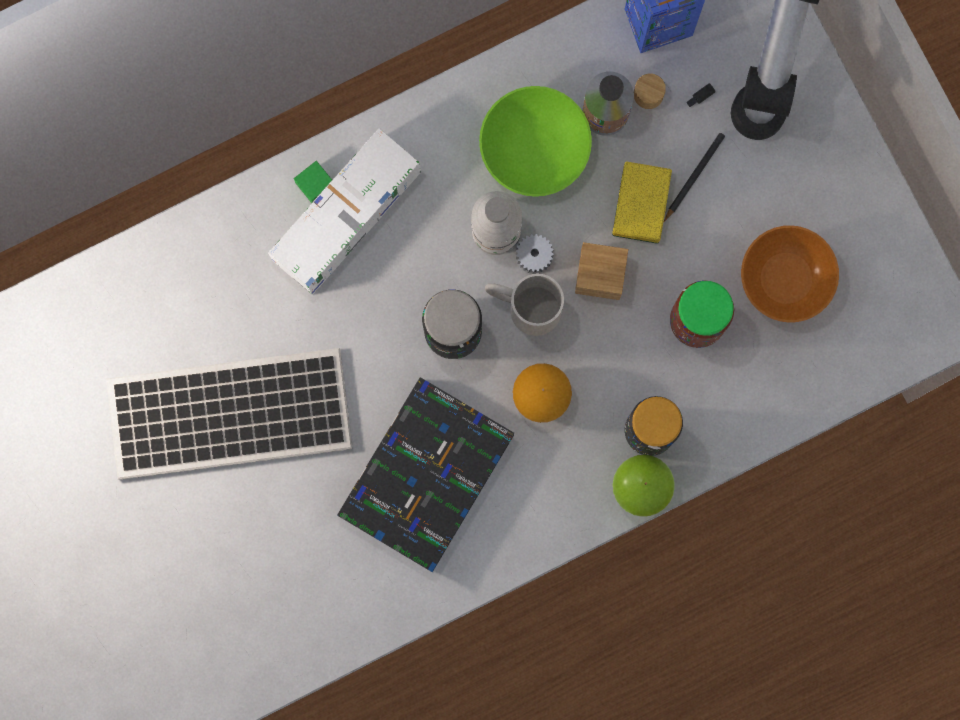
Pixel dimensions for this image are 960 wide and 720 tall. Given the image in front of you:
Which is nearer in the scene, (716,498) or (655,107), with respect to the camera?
(655,107)

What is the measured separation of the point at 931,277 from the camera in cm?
316.0

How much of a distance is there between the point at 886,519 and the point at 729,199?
1.020 metres

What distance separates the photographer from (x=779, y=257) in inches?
124.36

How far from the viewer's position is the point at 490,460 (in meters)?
3.100

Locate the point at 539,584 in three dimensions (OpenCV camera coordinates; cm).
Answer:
(9.7, 36.6, 399.9)

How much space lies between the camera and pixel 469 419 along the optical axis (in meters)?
3.106

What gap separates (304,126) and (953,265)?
4.044ft

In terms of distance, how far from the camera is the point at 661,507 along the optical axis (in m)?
3.075

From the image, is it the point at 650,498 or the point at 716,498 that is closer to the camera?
the point at 650,498

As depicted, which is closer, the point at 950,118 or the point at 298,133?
the point at 950,118

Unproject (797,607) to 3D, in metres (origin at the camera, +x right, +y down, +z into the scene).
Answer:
(0.517, 0.403, 3.994)

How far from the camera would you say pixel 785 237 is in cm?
314.4

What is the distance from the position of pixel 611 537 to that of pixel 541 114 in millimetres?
554

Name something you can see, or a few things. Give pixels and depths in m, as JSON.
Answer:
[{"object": "block", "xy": [312, 181], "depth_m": 3.137}, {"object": "jar", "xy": [452, 324], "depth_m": 3.015}]

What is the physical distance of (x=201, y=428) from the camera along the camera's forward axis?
312.1 cm

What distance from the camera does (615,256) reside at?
122.22 inches

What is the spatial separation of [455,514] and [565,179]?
0.453 m
